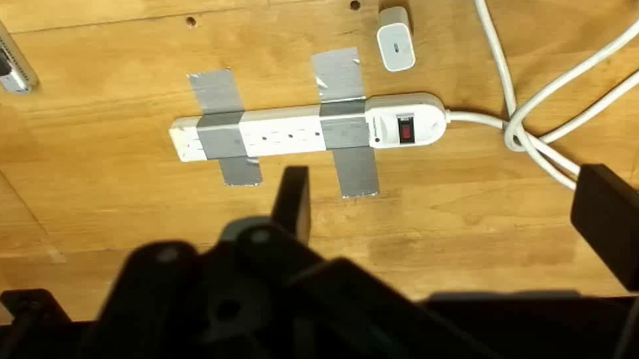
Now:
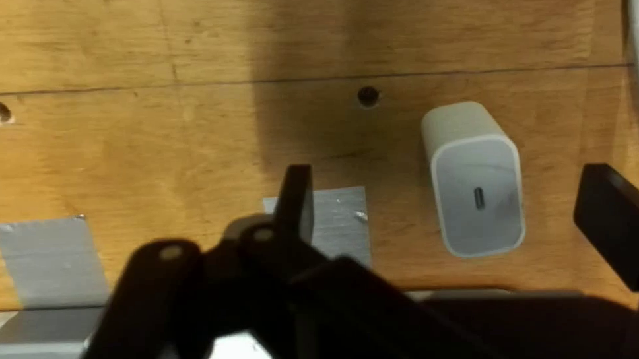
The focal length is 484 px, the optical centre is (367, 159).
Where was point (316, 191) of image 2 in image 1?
[334, 50]
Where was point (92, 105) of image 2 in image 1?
[232, 16]
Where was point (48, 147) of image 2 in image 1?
[213, 37]
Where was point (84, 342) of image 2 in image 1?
[239, 123]
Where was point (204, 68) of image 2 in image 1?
out of view
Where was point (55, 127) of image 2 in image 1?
[216, 27]
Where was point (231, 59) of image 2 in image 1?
out of view
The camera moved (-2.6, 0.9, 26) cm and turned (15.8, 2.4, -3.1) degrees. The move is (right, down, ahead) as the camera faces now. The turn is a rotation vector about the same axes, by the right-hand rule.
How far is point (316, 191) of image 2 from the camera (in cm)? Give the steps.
Same point in image 1: (334, 50)
Lens distortion: small
With the camera's turn undone = (334, 50) rotated by (-15.8, -2.4, 3.1) degrees = (317, 183)
Shift in y = 183 − 191 = -8 px, too small to triangulate
Estimated depth ≈ 20.9 cm
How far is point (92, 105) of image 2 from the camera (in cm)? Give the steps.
Same point in image 1: (232, 16)
Lens distortion: small
With the camera's turn undone = (232, 16) rotated by (-15.8, -2.4, 3.1) degrees = (220, 145)
Shift in x = 220 − 92 = 128 px
Pixels from centre = 220 − 367 = -147 px
Depth = (focal length × move right − pixels from centre × move ahead) ÷ shift = (484 × (-2.6) − (-147) × 26) ÷ 128 = (-1258.4 − (-3822)) ÷ 128 = 2563.6 ÷ 128 = 20.0 cm
